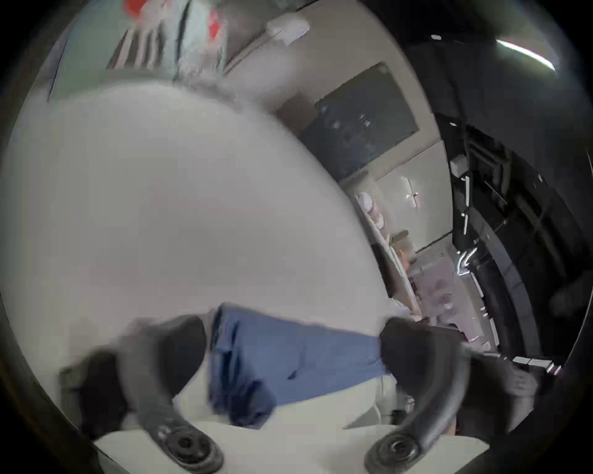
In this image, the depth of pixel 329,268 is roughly 46.3 centimeters.
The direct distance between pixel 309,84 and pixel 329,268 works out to 269.2 centimeters.
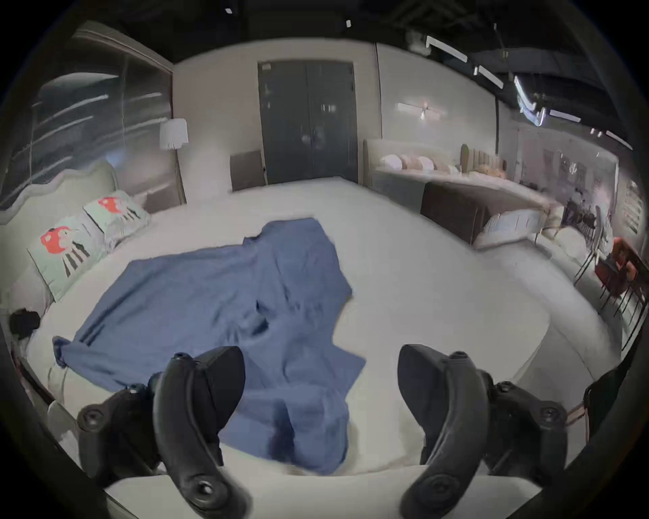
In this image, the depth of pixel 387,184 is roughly 233.5 centimeters.
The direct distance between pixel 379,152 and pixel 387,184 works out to 69.4 centimeters.
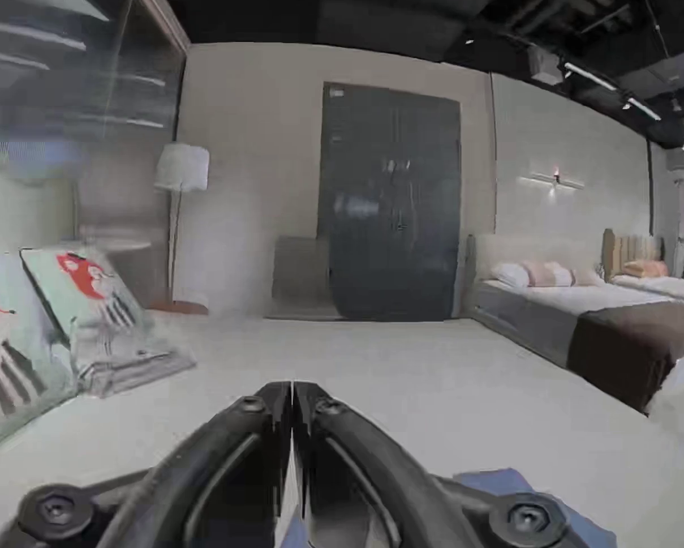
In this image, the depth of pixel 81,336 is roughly 66.0 centimeters.
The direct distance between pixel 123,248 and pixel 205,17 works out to 259.4 centimeters.
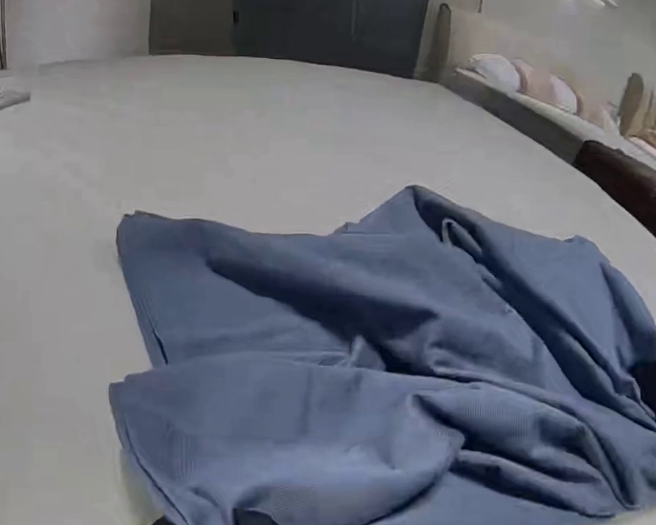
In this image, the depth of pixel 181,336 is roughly 20.8 centimeters.
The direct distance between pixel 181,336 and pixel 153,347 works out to 1.8 centimeters.
